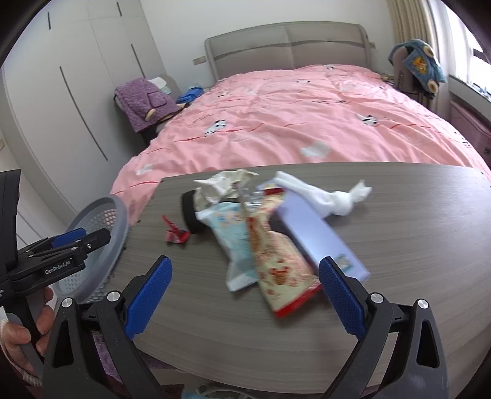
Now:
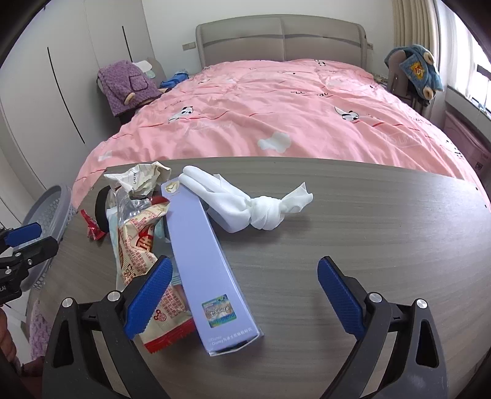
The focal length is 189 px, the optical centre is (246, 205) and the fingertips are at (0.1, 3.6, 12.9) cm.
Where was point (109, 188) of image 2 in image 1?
[192, 193]
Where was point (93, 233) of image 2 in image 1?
[176, 236]
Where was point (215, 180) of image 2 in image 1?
[299, 181]
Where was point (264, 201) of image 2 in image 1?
[340, 194]
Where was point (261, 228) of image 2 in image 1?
[338, 214]
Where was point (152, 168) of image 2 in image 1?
[239, 175]
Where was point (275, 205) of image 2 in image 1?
[346, 197]
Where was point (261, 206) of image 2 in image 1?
[340, 198]
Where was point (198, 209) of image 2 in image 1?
[302, 203]
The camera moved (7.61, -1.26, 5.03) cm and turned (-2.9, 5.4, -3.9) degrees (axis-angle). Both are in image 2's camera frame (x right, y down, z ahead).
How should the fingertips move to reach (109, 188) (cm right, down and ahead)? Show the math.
Same point in image 1: (192, 193)
Lens distortion: too large to triangulate
Depth by eye ≈ 18.6 cm
Right of the camera ≈ -16.7 cm
Down from the camera ≈ -2.1 cm
From the fingertips = (right, down, depth) - fingertips = (-16.7, -2.1, 18.6) - (0.1, 3.6, 12.9) = (-16.8, -5.7, 5.7) cm
Between the fingers? no
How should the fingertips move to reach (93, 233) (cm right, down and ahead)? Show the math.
Same point in image 1: (176, 236)
Lens distortion: too large to triangulate
Depth by eye ≈ 18.1 cm
Right of the camera ≈ -19.5 cm
Down from the camera ≈ 3.5 cm
From the fingertips = (right, down, depth) - fingertips = (-19.5, 3.5, 18.1) - (0.1, 3.6, 12.9) = (-19.6, -0.1, 5.2) cm
Between the fingers? no
